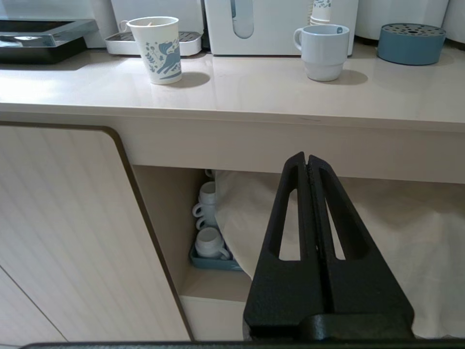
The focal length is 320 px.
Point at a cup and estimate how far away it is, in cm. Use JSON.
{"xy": [320, 40], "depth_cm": 48.0}
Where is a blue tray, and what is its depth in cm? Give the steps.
Location: (202, 263)
Endpoints: (189, 254), (235, 270)
Span in the image = √((235 − 189)² + (270 − 254)²) = 49 px
True span ≈ 12.5 cm
Depth = focal length × true span / span in the image = 320 × 12.5 / 49 = 81.6 cm
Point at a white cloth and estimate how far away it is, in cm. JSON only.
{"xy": [445, 227], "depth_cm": 67.2}
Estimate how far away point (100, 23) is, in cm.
65.5
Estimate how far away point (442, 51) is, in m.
0.668
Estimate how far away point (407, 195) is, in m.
0.731
